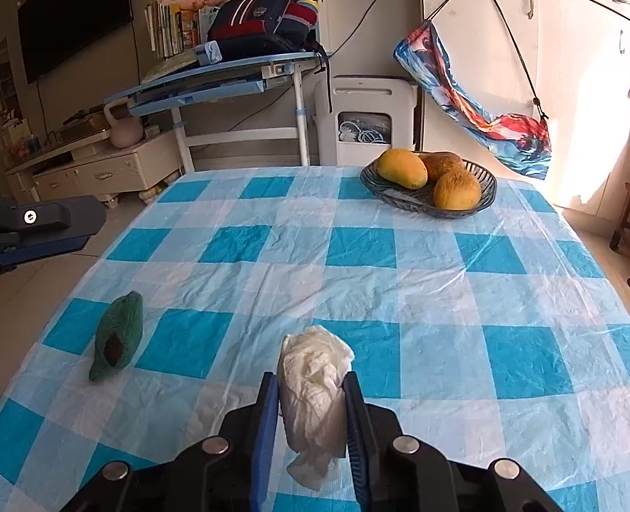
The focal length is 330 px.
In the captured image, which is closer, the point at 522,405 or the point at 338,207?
the point at 522,405

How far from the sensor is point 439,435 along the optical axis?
0.14m

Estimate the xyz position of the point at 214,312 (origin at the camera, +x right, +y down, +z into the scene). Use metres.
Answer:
(-0.070, 0.038, 0.218)

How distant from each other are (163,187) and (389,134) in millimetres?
1110

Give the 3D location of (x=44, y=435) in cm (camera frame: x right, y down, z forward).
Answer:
(-17.3, 10.5, 13.3)

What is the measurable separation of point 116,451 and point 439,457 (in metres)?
0.17

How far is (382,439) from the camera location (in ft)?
0.25

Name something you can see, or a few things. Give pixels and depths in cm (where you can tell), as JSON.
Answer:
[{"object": "green knitted tree toy", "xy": [117, 334]}, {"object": "crumpled white tissue", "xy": [311, 399], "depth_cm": 10.4}, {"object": "blue-and-white checked tablecloth", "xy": [418, 291], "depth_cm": 22.2}]

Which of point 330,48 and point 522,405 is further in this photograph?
point 330,48

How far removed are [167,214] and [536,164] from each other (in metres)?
1.14

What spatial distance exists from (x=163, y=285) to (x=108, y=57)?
1955mm

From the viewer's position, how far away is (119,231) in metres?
1.28

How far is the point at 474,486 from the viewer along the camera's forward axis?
0.06 m

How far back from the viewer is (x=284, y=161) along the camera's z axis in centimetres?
154.8

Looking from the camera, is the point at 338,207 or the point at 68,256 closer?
the point at 338,207

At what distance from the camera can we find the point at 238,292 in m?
0.23

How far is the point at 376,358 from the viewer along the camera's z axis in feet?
0.59

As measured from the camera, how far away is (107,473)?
0.175ft
